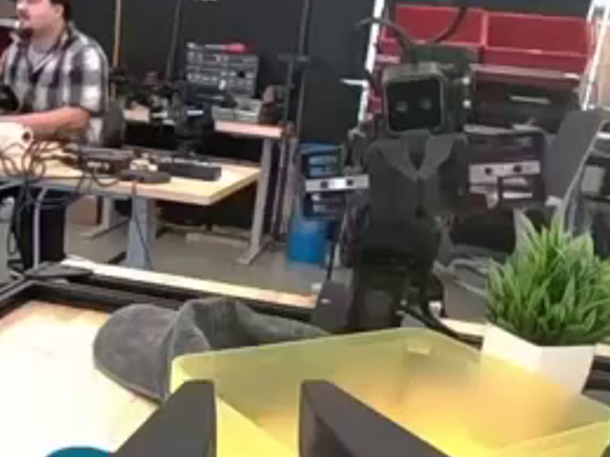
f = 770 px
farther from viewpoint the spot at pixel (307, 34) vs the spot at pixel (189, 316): spot at pixel (307, 34)
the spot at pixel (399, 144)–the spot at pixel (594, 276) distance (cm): 22.2
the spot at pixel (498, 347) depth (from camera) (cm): 70.5
